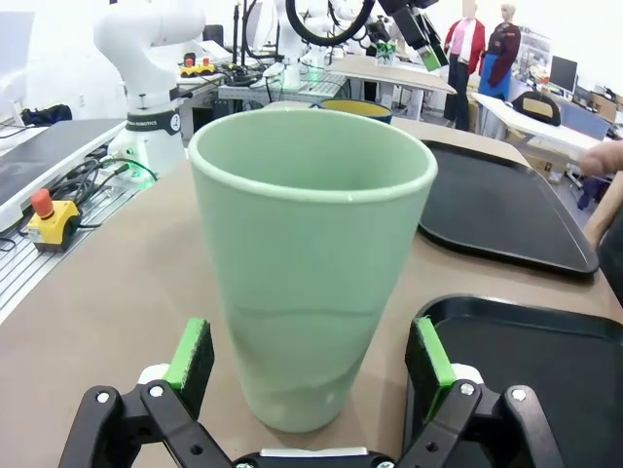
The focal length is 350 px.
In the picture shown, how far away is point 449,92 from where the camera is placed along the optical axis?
1403mm

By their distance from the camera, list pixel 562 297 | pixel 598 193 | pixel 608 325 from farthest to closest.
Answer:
pixel 598 193 → pixel 562 297 → pixel 608 325

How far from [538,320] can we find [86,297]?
395 mm

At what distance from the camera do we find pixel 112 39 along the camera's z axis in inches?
20.04

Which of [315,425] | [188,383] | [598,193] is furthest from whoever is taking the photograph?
[598,193]

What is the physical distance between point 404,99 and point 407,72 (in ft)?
6.687

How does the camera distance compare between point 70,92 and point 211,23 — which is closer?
point 70,92

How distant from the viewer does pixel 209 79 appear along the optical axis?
65.97 inches

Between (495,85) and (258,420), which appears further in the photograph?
(495,85)

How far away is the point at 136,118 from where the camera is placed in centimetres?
64.1

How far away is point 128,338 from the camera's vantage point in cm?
22.9

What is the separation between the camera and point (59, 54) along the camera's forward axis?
210.1cm

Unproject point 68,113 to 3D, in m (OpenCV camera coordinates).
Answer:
(-1.773, -0.932, 2.000)

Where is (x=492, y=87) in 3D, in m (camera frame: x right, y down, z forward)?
(1.841, -1.585, 3.041)

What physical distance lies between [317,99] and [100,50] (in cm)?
117.0

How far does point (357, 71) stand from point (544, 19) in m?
3.998

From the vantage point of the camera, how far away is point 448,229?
379mm

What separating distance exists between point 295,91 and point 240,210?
165.7 centimetres

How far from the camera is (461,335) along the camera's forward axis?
0.252 meters

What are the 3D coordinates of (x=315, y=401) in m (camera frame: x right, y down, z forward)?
(0.002, 0.077, 0.158)

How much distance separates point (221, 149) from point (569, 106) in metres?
1.710

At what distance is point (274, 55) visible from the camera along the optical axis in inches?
61.74

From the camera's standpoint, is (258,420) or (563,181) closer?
(258,420)
